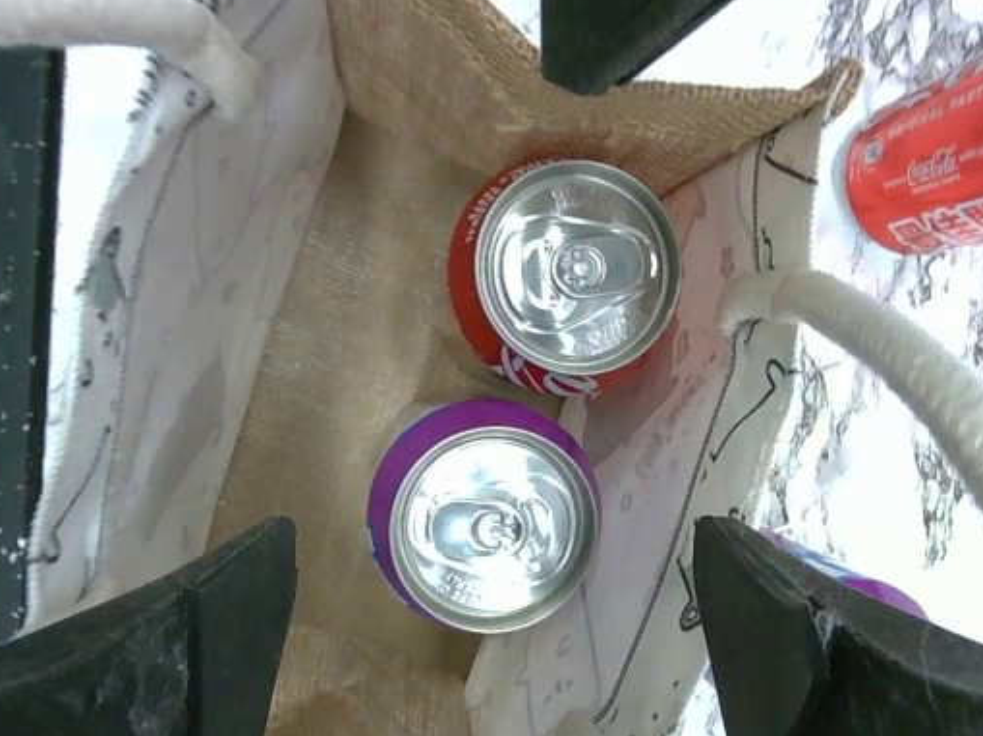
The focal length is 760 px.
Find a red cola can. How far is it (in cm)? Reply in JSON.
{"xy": [562, 248], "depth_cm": 19.0}
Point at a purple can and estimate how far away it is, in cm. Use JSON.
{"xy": [481, 495], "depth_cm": 19.4}
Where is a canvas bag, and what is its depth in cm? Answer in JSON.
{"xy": [253, 317], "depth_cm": 26.7}
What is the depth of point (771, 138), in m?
0.17
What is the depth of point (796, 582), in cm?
10.5
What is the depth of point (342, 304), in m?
0.29
